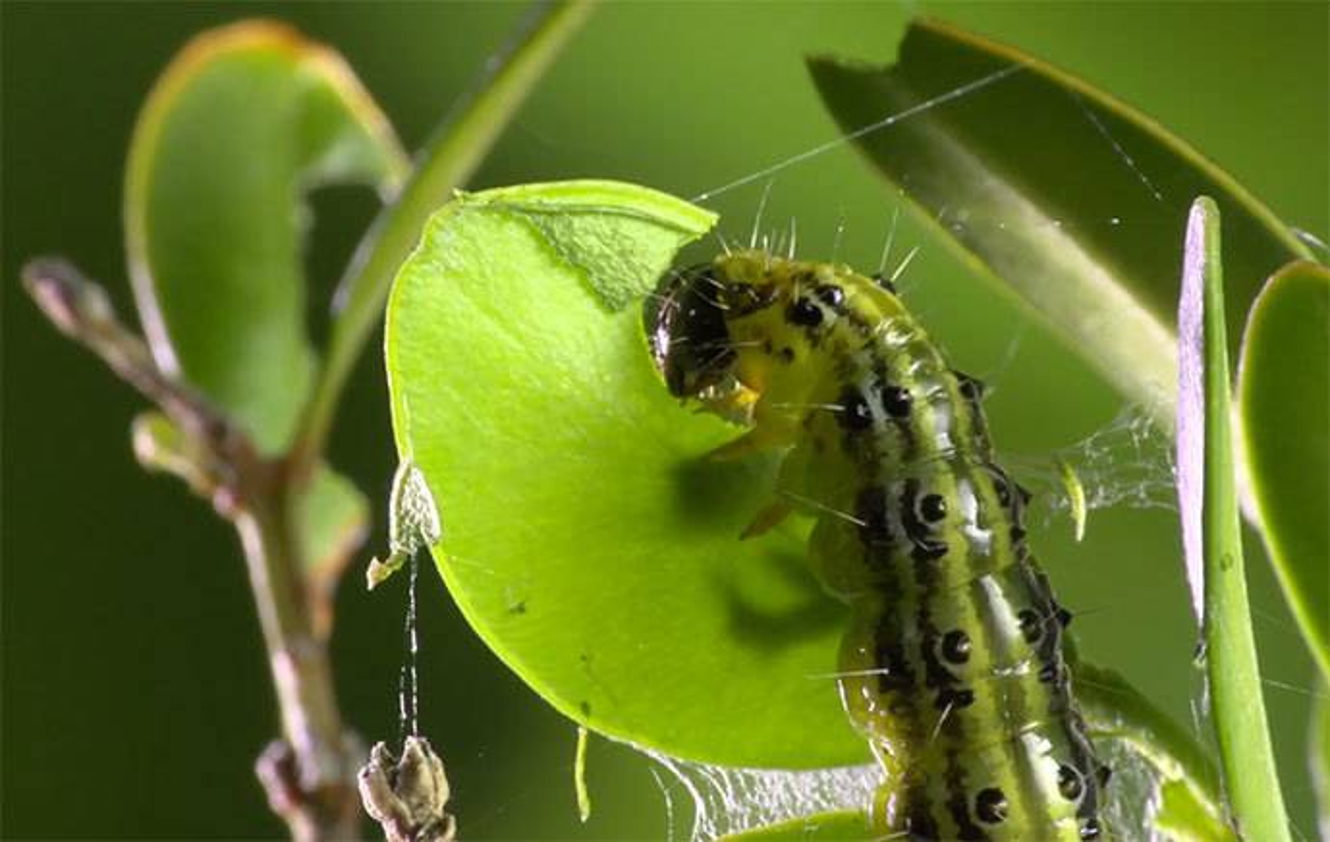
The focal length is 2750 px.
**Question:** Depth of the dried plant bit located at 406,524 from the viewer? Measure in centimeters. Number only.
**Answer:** 4.7

